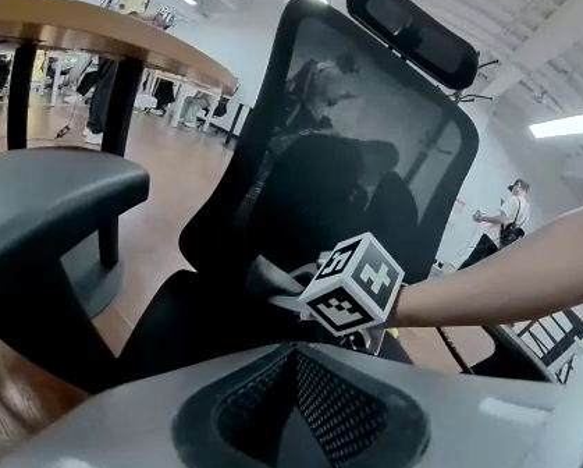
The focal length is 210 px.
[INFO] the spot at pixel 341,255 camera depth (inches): 8.5
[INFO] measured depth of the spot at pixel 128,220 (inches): 37.2
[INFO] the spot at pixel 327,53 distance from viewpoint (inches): 12.0
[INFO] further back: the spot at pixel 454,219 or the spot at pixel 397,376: spot at pixel 454,219
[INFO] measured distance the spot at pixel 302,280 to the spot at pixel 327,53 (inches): 15.3
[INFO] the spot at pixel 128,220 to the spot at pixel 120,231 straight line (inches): 4.2
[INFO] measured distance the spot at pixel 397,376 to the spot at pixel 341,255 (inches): 6.1
